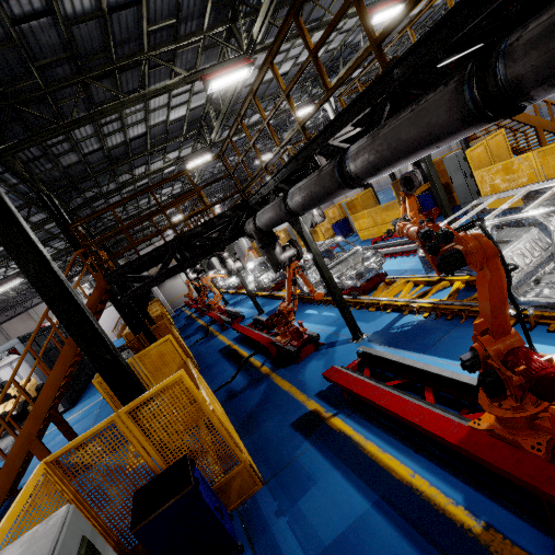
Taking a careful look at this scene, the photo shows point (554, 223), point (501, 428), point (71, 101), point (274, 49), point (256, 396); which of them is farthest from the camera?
point (71, 101)

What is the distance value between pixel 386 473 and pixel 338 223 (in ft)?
64.8

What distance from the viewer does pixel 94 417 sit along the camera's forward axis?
14.3 m

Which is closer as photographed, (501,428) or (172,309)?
(501,428)

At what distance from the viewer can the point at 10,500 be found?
1037cm

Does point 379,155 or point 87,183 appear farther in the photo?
point 87,183

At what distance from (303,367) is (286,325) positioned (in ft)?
4.67

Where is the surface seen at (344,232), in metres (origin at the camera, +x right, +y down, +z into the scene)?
(4.40, -2.80, 22.98)

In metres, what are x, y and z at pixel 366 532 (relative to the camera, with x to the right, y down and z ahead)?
(0.98, 2.83, 3.60)

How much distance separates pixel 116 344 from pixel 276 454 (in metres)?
37.0

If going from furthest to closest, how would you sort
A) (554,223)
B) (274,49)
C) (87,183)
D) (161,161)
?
(161,161), (87,183), (274,49), (554,223)

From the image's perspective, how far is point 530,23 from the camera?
90.1 inches

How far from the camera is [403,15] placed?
343cm

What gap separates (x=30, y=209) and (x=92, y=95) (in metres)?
7.54

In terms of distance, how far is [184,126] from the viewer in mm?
17423

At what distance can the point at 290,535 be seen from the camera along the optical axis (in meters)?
4.07

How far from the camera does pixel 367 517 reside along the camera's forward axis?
12.4 feet

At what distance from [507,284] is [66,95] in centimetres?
1215

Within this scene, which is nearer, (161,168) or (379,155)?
(379,155)

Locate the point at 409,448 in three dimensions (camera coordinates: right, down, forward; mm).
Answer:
(1753, 2265, 4376)

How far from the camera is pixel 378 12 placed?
12.9 m

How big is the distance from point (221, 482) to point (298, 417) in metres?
1.95

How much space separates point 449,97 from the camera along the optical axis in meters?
2.85
